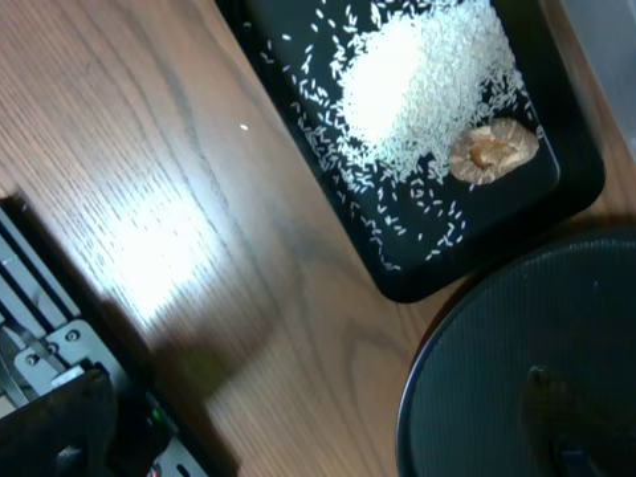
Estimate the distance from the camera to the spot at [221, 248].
34.8 cm
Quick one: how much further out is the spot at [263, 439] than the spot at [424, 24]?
7.0 cm
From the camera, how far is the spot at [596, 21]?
32.4 cm
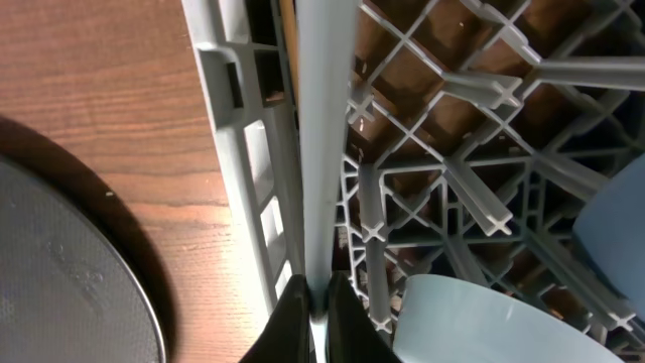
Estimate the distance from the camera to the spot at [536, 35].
18.6 cm
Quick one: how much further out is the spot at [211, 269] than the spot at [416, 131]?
6.9 cm
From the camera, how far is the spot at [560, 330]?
13.7 cm
